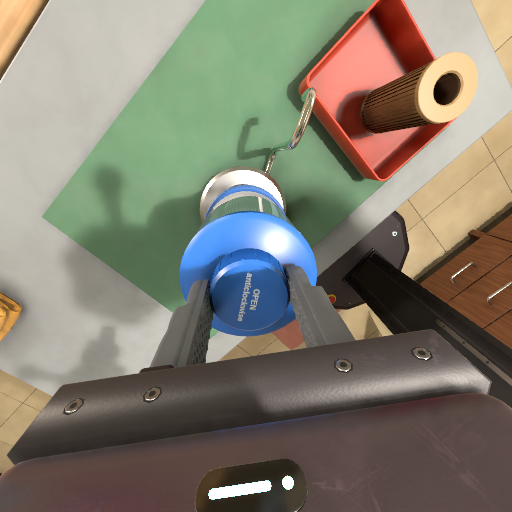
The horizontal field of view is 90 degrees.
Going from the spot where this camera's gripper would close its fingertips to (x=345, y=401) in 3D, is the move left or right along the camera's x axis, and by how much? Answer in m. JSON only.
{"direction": "right", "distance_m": 0.024}

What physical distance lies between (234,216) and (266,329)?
84 mm

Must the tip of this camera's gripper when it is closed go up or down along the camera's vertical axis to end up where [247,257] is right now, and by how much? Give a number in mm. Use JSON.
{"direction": "up", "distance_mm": 19}

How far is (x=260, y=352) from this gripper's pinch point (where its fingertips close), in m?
1.475

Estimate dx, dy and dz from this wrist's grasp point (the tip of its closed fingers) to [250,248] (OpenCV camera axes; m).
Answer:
(0.001, -0.024, -0.005)

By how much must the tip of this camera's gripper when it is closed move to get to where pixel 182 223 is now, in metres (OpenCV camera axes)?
(-0.112, -0.071, 0.239)

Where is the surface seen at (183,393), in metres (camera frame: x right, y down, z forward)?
(-0.019, 0.035, 0.065)

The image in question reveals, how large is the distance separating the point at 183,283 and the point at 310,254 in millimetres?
85

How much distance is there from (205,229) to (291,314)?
0.083 metres

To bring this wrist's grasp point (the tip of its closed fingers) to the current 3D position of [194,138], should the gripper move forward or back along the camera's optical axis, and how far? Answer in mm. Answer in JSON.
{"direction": "forward", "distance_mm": 197}

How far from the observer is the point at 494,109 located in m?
0.378

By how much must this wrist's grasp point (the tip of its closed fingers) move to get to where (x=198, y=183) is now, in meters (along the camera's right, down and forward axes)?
(-0.082, -0.129, 0.219)

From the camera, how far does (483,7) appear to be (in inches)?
38.72

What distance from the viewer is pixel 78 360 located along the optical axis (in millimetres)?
494

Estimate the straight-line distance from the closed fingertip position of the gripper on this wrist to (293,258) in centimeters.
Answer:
3.4

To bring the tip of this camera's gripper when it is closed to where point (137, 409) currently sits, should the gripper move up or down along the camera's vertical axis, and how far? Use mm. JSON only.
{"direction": "down", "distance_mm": 18}

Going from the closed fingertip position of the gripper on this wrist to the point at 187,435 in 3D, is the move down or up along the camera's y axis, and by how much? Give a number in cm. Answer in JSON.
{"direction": "down", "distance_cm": 2.0}

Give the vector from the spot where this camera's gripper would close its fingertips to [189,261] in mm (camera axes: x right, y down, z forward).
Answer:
(-38, -16, -3)

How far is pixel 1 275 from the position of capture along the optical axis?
42.2 cm

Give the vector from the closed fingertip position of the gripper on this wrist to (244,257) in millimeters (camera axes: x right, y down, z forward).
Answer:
(-2, -19, -19)
